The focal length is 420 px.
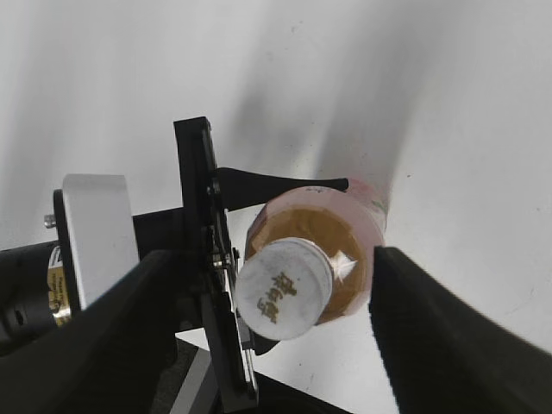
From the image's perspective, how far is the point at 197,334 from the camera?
1.271 ft

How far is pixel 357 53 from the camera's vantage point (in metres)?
0.336

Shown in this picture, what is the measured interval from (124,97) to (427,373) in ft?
1.219

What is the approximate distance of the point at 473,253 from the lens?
0.329 metres

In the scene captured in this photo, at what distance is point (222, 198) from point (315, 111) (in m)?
0.152

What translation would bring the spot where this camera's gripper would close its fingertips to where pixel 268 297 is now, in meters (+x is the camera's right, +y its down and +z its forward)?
(-0.002, 0.009, 0.017)

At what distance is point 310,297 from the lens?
0.444ft

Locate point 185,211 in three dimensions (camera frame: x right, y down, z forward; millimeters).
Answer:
(-49, 11, 225)

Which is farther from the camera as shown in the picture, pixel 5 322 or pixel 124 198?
pixel 5 322

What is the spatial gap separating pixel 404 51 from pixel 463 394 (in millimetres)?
303

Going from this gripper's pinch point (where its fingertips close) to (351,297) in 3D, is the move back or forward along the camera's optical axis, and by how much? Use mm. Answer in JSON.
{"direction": "forward", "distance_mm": 54}

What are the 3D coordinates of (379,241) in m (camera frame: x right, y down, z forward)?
(0.047, 0.023, 0.194)

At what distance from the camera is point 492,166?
1.051 feet

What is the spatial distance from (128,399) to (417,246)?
0.951 ft

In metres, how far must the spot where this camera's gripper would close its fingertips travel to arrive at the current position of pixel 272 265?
0.017

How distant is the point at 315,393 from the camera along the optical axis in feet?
1.220

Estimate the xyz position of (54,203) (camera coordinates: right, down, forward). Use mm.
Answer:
(-83, 5, 159)

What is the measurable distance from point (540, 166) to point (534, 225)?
0.143ft

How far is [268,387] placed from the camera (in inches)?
15.38

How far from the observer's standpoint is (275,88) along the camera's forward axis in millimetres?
355

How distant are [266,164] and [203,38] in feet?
0.396

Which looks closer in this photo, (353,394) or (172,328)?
(172,328)

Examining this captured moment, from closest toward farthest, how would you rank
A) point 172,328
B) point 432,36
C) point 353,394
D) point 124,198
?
point 172,328
point 124,198
point 432,36
point 353,394

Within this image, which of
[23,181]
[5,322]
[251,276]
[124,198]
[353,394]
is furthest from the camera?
[23,181]

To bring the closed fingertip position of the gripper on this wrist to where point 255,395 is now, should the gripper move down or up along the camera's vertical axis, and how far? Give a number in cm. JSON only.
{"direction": "down", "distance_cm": 9.0}

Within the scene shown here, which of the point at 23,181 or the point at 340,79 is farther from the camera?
the point at 23,181

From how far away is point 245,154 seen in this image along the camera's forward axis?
1.209 ft
